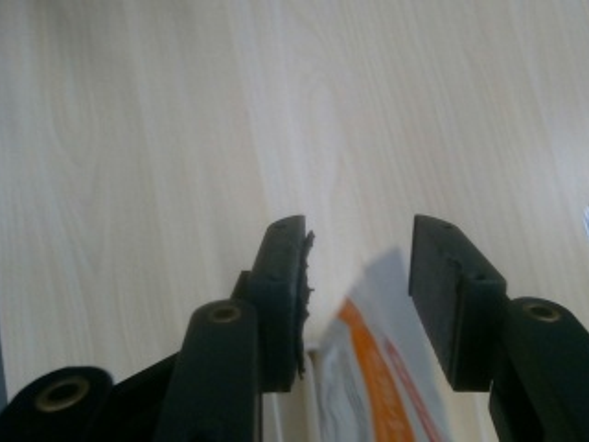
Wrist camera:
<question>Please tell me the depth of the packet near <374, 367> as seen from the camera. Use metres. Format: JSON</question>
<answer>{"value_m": 0.314}</answer>
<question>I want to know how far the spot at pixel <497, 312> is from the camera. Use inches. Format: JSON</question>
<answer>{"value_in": 2.8}</answer>
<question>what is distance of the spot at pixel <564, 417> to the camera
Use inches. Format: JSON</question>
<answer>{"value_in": 1.9}</answer>
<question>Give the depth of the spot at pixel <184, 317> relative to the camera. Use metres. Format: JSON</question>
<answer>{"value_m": 0.297}</answer>
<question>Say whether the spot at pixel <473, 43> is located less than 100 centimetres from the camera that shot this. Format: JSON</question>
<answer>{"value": true}</answer>
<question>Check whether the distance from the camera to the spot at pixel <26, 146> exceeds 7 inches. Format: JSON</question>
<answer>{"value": true}</answer>
